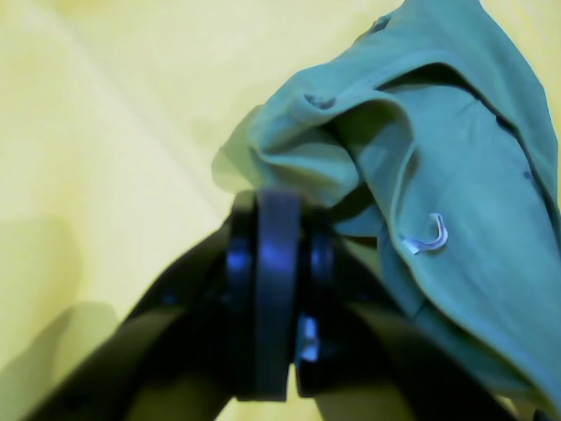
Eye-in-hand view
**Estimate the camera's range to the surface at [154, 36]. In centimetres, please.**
25.9 centimetres

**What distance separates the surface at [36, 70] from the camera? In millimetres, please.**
217 millimetres

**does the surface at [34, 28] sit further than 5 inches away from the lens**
yep

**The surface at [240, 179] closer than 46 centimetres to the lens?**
yep

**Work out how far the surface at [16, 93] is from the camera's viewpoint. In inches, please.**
8.3 inches

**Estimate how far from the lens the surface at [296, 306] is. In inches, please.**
3.8 inches

